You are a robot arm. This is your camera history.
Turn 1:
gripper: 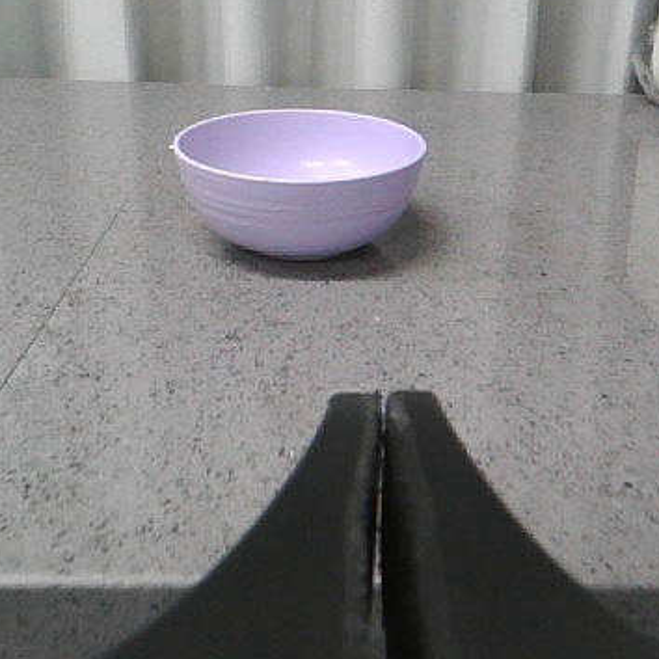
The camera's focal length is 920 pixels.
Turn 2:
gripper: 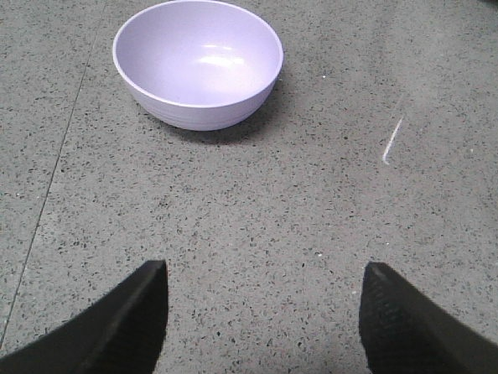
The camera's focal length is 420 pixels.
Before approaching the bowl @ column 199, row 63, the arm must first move 6.1 cm left and 4.0 cm up.
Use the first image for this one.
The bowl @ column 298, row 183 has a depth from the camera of 43.1 cm.
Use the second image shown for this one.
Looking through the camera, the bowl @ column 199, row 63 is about 38.7 cm away.
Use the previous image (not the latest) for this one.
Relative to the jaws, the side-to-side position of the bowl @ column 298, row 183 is 3.8 cm left.
